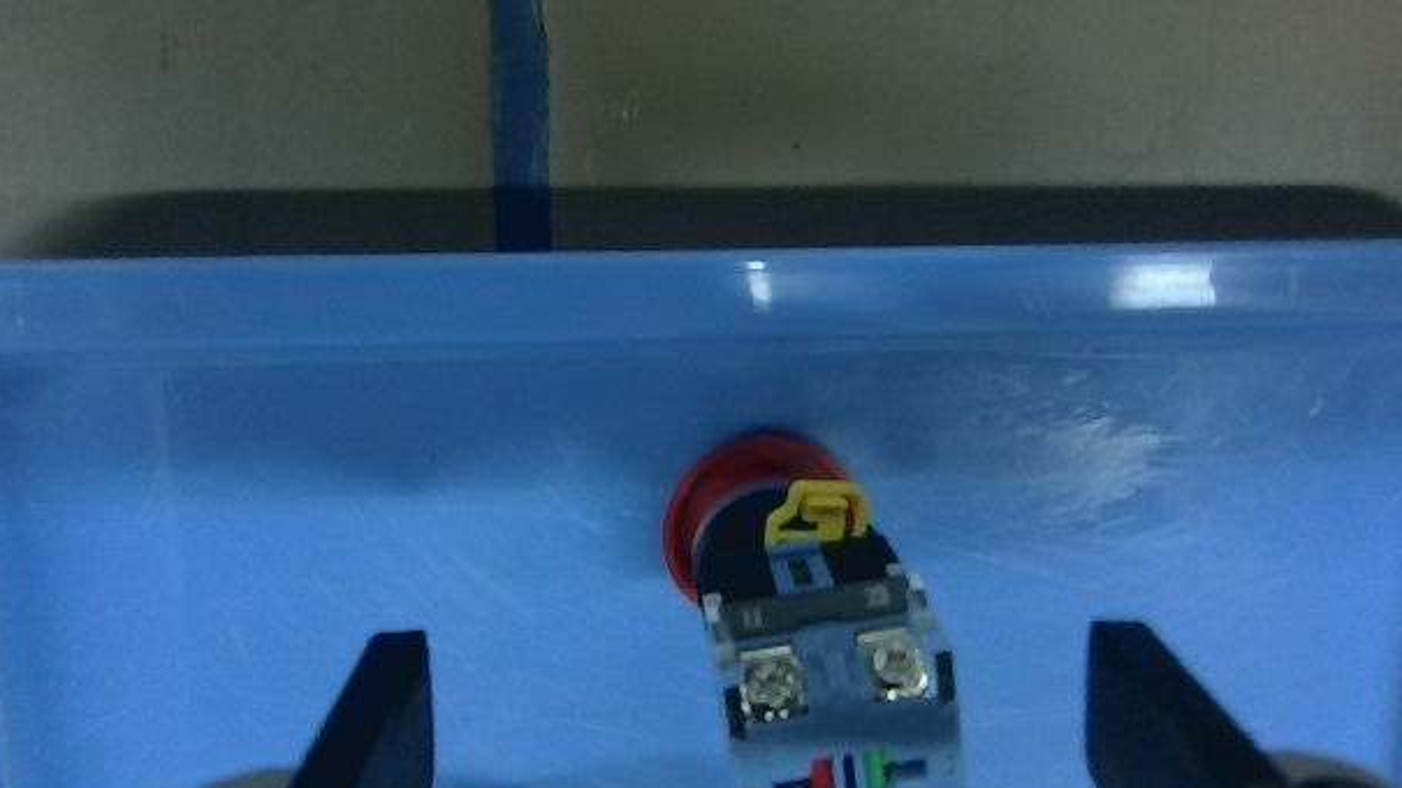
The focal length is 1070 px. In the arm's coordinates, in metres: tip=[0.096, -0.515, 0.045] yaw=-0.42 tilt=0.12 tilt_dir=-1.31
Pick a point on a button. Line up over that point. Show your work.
Button: at (751, 522)
Spot straight below the gripper: (749, 648)
Error right in the picture ≈ 0.002 m
Error up in the picture ≈ 0.016 m
Picture right, in the arm's axes = (cos(yaw), sin(yaw)) = (cos(-0.42), sin(-0.42)) = (0.913, -0.408)
Picture up, in the arm's axes = (-sin(yaw), cos(yaw)) = (0.408, 0.913)
Move = error right * picture right + error up * picture up = 0.002 * (0.913, -0.408) + 0.016 * (0.408, 0.913) = (0.008, 0.014) m
Goal = tip + move = (0.096, -0.515) + (0.008, 0.014) = (0.104, -0.501) m
Distance to move = sqrt(0.008^2 + 0.014^2) = 0.016 m
Lined up already (within 0.02 m)? 0.016 < 0.02, so yes
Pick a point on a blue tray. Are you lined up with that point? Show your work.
Blue tray: at (128, 471)
Spot straight below the gripper: (749, 648)
Error right in the picture ≈ -0.107 m
Error up in the picture ≈ 0.015 m
Picture right, in the arm's axes = (cos(yaw), sin(yaw)) = (cos(-0.42), sin(-0.42)) = (0.913, -0.408)
Picture up, in the arm's axes = (-sin(yaw), cos(yaw)) = (0.408, 0.913)
Move = error right * picture right + error up * picture up = -0.107 * (0.913, -0.408) + 0.015 * (0.408, 0.913) = (-0.092, 0.057) m
Goal = tip + move = (0.096, -0.515) + (-0.092, 0.057) = (0.004, -0.458) m
Distance to move = sqrt((-0.092)^2 + 0.057^2) = 0.108 m
Lined up (within 0.02 m)? 0.108 >= 0.02, so no
